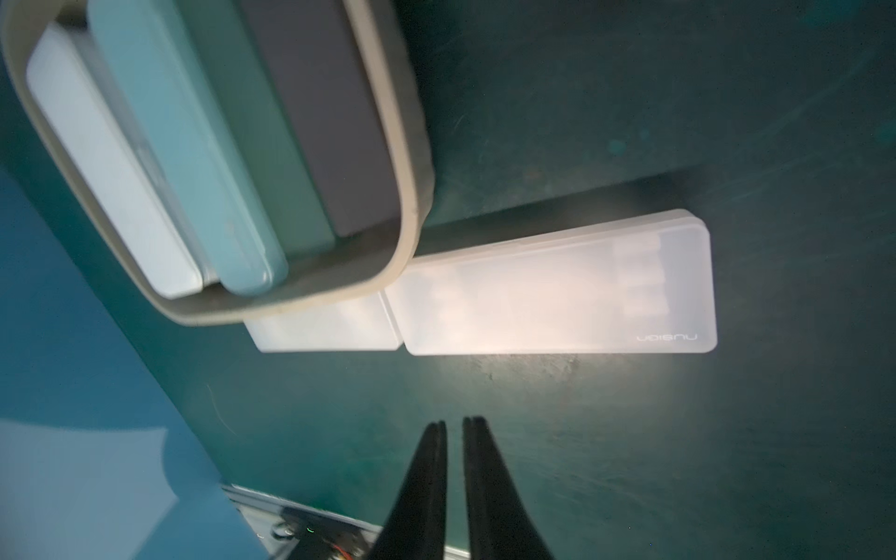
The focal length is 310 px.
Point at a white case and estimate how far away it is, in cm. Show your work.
Location: (602, 288)
Opposite edges: (389, 302), (711, 279)
Span in pixels = √((711 − 389)² + (302 − 279)²) = 323 px
True span ≈ 19.2 cm
Depth = focal length × true span / span in pixels = 310 × 19.2 / 323 = 18.4 cm
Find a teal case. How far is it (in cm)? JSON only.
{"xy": [138, 30], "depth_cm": 20.1}
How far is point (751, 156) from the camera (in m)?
0.145
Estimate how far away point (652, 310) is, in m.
0.167
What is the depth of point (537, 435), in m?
0.259
